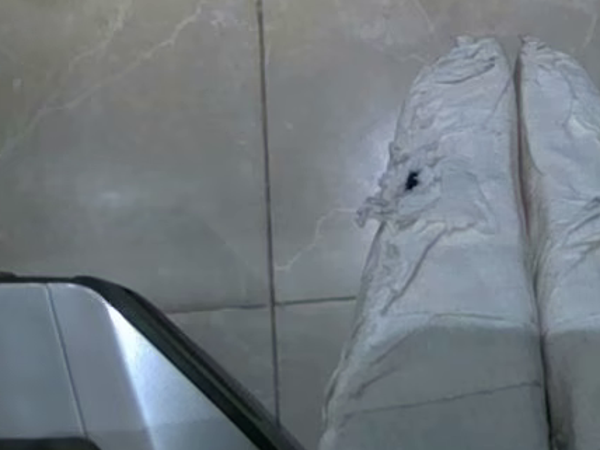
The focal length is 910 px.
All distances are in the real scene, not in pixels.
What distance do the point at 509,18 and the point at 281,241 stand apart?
274 millimetres

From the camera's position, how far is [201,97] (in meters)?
0.79

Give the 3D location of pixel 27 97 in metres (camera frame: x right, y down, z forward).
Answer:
(-0.229, -0.111, 0.809)

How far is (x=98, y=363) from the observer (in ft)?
1.81

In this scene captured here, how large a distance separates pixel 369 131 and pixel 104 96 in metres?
0.23

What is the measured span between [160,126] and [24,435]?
31.1 centimetres

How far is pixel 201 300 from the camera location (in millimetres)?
788

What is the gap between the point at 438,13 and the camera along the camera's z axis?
2.533 ft

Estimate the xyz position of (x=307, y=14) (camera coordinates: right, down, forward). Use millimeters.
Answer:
(7, -182, 781)

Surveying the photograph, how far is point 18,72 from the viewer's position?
81.3 cm

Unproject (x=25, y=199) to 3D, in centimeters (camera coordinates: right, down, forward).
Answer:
(-22.4, -2.4, 80.1)

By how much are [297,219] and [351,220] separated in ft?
0.14

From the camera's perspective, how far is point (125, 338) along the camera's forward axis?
0.55 m

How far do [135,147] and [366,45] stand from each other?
21.3 cm

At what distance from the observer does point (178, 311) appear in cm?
78.8

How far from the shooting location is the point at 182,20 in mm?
797

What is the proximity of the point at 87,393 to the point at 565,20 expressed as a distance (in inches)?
19.40

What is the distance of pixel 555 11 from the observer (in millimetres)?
768
